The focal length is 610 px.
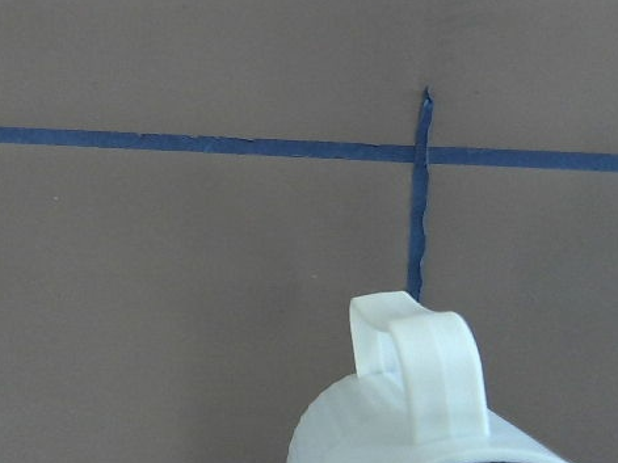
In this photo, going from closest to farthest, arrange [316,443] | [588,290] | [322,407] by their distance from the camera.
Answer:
[316,443]
[322,407]
[588,290]

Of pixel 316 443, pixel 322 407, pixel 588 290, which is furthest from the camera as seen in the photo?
pixel 588 290

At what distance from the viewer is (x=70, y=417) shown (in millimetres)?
360

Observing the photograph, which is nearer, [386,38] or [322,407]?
[322,407]

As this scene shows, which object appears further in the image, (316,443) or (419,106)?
(419,106)

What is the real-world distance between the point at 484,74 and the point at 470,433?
258 mm

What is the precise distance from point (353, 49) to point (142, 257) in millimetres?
176

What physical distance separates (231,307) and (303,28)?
17.1 centimetres

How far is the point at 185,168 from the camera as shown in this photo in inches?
14.37

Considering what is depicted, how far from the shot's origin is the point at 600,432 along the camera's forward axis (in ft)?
1.150

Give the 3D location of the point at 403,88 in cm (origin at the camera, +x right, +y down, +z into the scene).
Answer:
(5.4, -8.3, 36.4)

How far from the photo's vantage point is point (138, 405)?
1.179 ft

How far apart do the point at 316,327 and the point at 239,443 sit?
8.4cm

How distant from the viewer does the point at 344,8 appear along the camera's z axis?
0.366 m

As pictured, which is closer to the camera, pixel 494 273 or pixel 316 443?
pixel 316 443

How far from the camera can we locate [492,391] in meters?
0.353

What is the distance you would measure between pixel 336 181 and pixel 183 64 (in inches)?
4.57

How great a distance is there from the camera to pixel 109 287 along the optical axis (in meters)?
0.363

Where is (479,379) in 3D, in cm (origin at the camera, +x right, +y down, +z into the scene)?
(4.3, 3.8, 15.6)

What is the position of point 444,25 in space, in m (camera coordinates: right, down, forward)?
(0.077, -0.118, 0.364)

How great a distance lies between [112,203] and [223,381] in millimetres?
127

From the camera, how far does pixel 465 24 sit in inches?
14.33

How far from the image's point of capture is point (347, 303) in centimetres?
35.8
